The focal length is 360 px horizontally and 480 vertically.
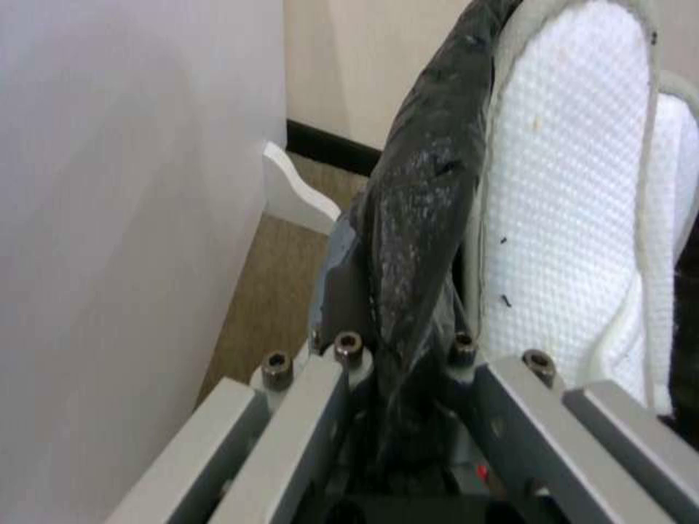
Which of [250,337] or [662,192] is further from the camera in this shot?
[250,337]

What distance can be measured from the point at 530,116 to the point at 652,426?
0.252 ft

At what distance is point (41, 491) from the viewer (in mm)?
210

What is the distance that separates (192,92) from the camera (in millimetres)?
284

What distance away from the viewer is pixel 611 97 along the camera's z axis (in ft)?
0.40

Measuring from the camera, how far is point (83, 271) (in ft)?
0.68

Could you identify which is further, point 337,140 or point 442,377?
point 337,140

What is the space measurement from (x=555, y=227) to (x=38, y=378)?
10.03 inches

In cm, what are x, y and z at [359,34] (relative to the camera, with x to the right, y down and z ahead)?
(1.6, -22.8, 48.5)

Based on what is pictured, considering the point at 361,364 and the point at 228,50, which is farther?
the point at 228,50

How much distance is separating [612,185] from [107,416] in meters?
0.32

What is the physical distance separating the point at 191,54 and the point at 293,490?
0.906 feet

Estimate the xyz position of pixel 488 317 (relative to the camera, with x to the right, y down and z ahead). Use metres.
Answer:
(0.053, 0.017, 0.136)

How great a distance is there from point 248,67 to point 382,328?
0.35 metres

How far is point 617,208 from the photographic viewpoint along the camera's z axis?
0.454 feet

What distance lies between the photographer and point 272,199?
556mm

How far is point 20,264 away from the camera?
0.547 ft

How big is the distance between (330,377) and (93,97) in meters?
0.19

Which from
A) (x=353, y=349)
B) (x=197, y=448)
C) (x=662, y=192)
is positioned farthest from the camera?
(x=662, y=192)

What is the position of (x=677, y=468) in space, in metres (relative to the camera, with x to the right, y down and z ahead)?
(0.060, 0.029, 0.065)

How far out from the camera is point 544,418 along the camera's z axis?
0.07 metres

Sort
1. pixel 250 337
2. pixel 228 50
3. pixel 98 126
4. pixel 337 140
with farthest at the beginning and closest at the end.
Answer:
pixel 337 140, pixel 250 337, pixel 228 50, pixel 98 126

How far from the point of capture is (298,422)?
0.246ft
